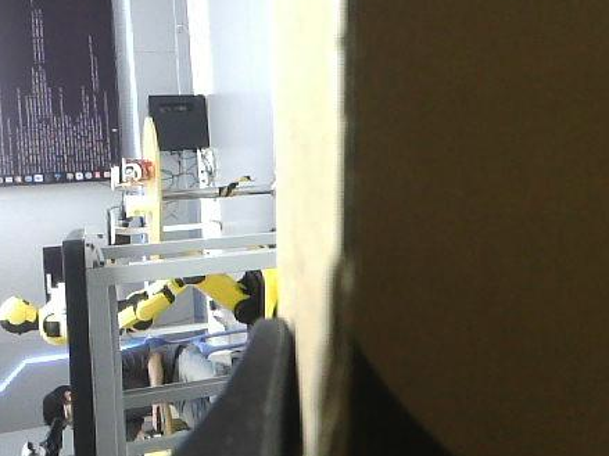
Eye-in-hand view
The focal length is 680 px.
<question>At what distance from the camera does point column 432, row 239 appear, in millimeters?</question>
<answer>Approx. 82mm</answer>
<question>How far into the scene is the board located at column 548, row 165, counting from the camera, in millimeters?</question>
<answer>Approx. 79mm</answer>
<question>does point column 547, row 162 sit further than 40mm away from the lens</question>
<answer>Yep</answer>
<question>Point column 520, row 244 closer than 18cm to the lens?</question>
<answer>Yep</answer>
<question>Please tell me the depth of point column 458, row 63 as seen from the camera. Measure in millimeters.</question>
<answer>Approx. 77mm</answer>
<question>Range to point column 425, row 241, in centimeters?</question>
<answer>Approx. 8.2cm</answer>
